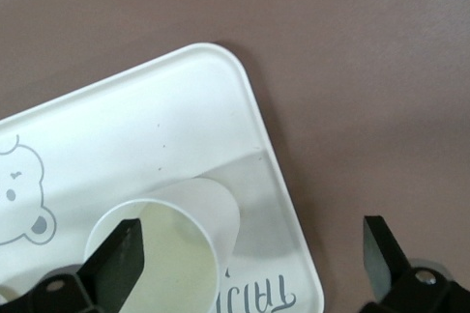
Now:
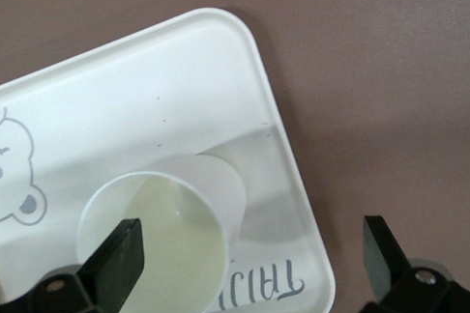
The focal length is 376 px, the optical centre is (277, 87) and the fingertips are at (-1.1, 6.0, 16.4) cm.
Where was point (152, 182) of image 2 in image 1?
[152, 207]
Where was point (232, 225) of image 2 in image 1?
[224, 245]
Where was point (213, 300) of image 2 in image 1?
[209, 312]
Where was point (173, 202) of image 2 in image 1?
[171, 224]
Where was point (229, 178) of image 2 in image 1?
[224, 200]
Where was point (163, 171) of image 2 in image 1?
[161, 198]
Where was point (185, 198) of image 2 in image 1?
[181, 221]
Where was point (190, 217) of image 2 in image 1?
[187, 238]
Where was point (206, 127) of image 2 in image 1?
[202, 151]
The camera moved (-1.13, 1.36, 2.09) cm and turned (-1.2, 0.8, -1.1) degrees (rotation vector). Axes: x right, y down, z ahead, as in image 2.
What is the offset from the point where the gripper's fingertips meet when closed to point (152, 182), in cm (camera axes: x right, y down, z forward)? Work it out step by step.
Match in image 1: (152, 207)
Lens distortion: small, but there's too little parallax to triangulate reliably
Depth ≈ 23.6 cm
Right of the camera = (x - centre x) × depth / focal length = (152 - 277) × 23.6 / 376 = -7.8 cm
Down from the camera = (y - centre y) × depth / focal length = (182 - 87) × 23.6 / 376 = 6.0 cm
Offset = (right, down, depth) - fingertips = (-7.8, 6.0, 23.6) - (-1.1, 6.0, 16.4) = (-6.7, 0.0, 7.2) cm
Between the fingers? no
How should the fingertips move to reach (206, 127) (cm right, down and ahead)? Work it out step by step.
Match in image 1: (202, 151)
Lens distortion: small
Corrected for the turn = (202, 151) rotated by (1.2, -0.8, 1.1) degrees = (196, 142)
Shift in y = 142 - 127 = 15 px
Pixels from centre = 142 - 87 = 55 px
Depth = (focal length × move down - pixels from centre × move ahead) / shift = (376 × 1.36 - 55 × 2.09) / 15 = (511.36 - 114.95) / 15 = 396.41 / 15 = 26.4 cm
Right of the camera = (x - centre x) × depth / focal length = (206 - 277) × 26.4 / 376 = -5.0 cm
Down from the camera = (y - centre y) × depth / focal length = (127 - 87) × 26.4 / 376 = 2.8 cm
Offset = (right, down, depth) - fingertips = (-5.0, 2.8, 26.4) - (-1.1, 6.0, 16.4) = (-3.9, -3.2, 10.0) cm
Between the fingers? no
